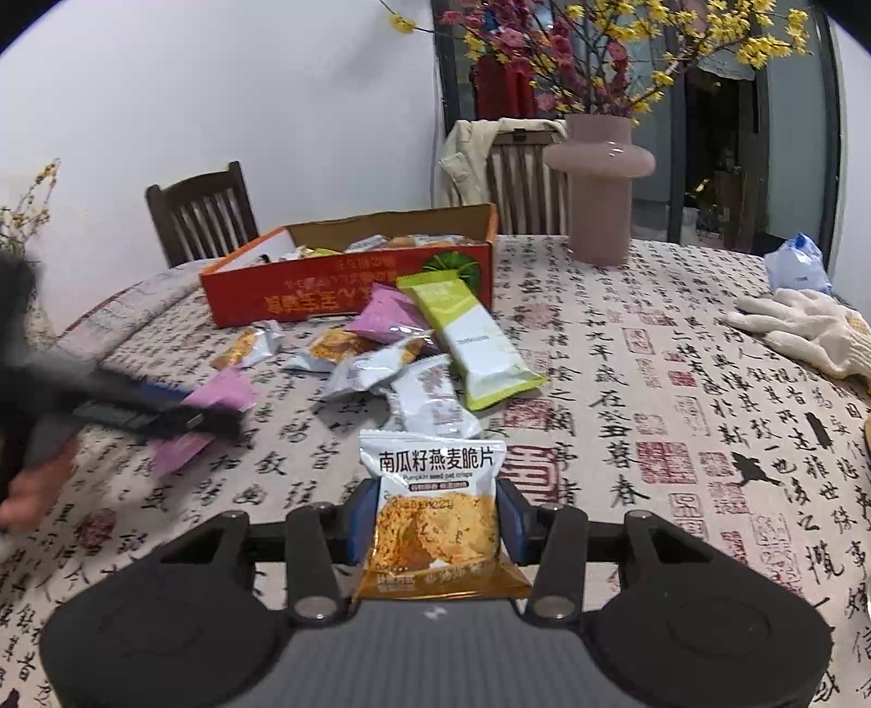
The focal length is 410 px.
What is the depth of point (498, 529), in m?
0.120
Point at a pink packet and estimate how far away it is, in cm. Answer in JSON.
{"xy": [391, 316], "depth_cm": 31.0}
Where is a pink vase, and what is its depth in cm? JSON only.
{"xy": [600, 158], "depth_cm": 38.1}
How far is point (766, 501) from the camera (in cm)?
16.1
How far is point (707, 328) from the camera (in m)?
0.316
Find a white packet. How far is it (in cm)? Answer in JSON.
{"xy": [355, 374], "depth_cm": 24.4}
